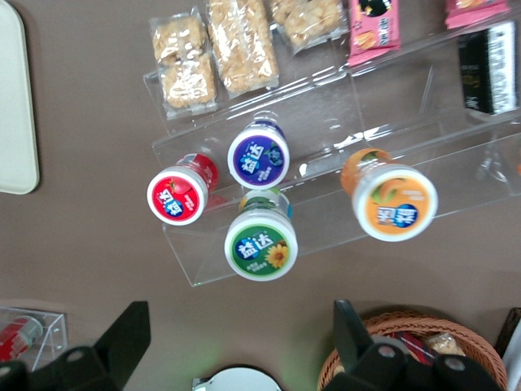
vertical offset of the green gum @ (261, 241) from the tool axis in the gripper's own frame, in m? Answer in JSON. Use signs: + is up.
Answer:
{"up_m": 0.009}
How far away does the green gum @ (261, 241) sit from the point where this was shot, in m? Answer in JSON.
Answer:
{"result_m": 0.234}
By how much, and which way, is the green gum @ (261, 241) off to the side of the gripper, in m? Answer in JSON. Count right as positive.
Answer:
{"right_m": 0.008}
